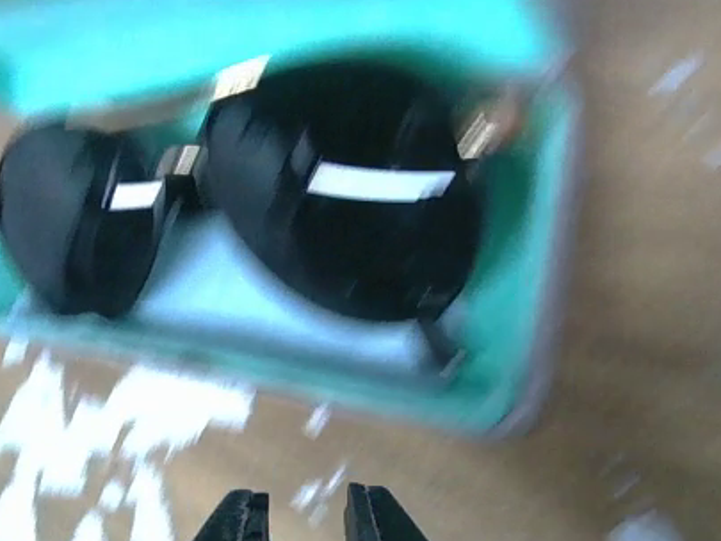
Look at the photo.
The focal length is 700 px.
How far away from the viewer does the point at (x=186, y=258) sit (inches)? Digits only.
7.0
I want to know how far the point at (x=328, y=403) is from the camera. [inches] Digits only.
6.0
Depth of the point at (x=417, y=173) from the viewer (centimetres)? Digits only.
12.7
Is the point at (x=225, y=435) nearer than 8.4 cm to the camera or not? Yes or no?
no
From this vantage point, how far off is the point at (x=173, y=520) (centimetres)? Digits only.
16.2
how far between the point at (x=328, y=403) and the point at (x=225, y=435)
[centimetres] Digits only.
2.8
